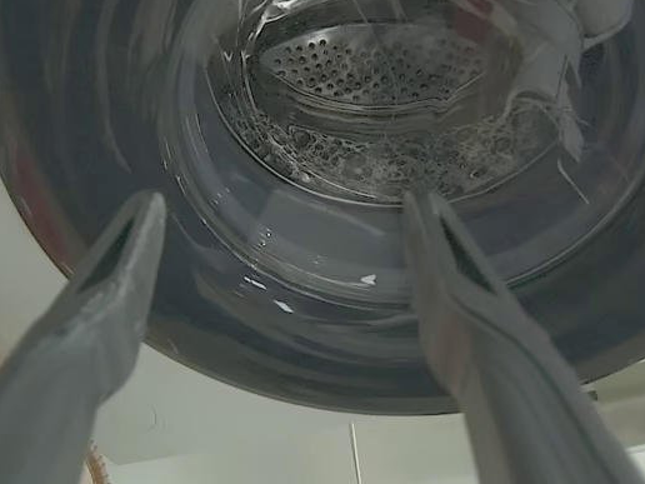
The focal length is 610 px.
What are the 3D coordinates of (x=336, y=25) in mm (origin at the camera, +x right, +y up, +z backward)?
(9, 136, -374)

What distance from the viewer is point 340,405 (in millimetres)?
506

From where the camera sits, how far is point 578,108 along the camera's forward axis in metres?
0.380

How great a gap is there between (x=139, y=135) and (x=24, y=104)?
7.1 cm

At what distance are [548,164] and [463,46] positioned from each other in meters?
0.101

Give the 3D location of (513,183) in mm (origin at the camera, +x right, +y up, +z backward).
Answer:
(134, 42, -436)

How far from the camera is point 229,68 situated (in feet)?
1.259

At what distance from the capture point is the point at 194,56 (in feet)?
1.203

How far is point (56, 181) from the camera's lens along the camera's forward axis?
0.379 meters

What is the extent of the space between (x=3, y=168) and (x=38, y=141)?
0.037 m

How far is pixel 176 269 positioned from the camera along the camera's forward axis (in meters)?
0.429

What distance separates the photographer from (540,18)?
13.68 inches

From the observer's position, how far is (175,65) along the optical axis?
1.196 ft

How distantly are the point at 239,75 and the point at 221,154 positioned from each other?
0.058 m

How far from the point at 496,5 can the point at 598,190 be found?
0.460ft

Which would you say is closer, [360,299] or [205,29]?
[205,29]

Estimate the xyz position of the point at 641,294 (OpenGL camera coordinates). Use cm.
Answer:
(21.3, -3.4, -42.4)

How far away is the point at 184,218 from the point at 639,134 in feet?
0.952

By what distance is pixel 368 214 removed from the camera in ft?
1.554
